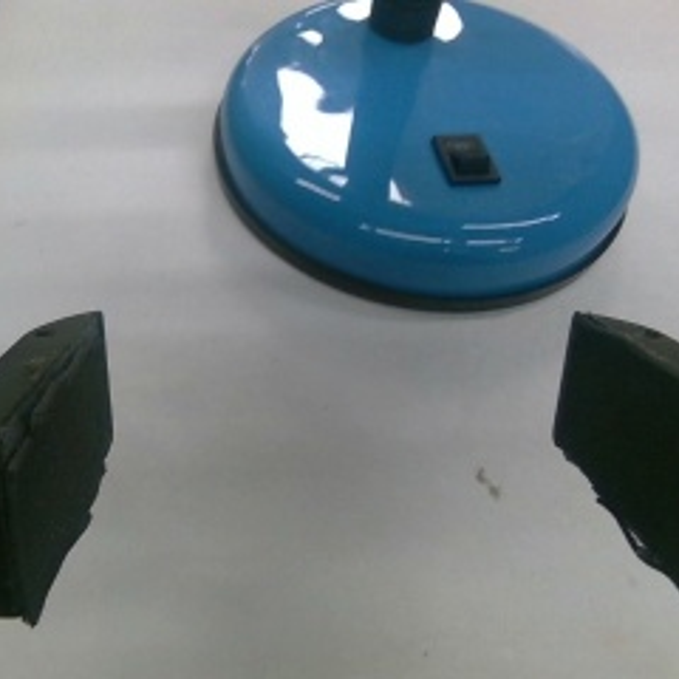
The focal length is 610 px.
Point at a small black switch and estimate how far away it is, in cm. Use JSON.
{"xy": [468, 159], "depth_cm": 17.7}
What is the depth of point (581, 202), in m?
0.176
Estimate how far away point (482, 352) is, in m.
0.172
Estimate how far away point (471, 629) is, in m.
0.131
